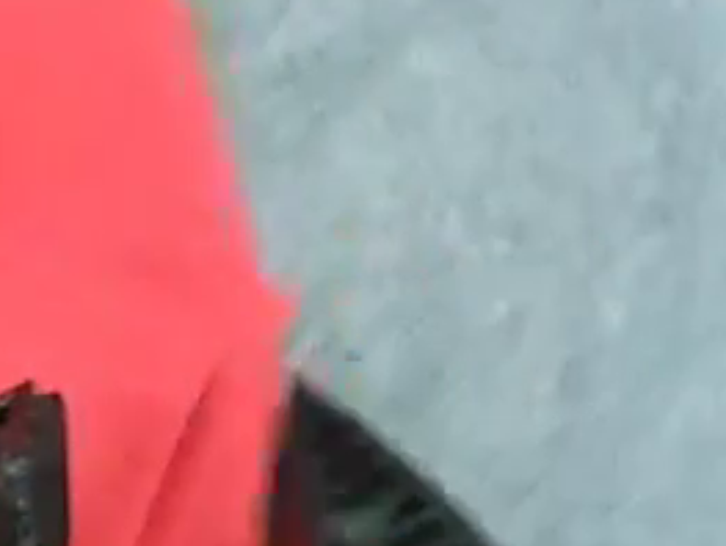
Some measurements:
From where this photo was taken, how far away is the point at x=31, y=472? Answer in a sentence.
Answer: The range from the camera to the point at x=31, y=472 is 12.1 cm.
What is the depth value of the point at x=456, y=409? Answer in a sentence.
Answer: The point at x=456, y=409 is at a depth of 24.5 cm.
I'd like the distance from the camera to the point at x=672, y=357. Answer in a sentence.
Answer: Seen from the camera, the point at x=672, y=357 lies at a depth of 26.5 cm.
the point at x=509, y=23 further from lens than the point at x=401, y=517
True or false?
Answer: true
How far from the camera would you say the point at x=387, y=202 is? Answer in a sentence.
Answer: Along the camera's viewing axis, the point at x=387, y=202 is 22.8 cm out.
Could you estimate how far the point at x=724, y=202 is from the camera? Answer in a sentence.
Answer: The distance from the camera to the point at x=724, y=202 comes out to 26.2 cm.
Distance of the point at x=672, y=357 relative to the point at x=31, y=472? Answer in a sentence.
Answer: The point at x=31, y=472 and the point at x=672, y=357 are 17.2 cm apart.
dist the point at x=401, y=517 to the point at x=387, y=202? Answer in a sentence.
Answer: The actual distance between the point at x=401, y=517 and the point at x=387, y=202 is close to 12.0 cm.
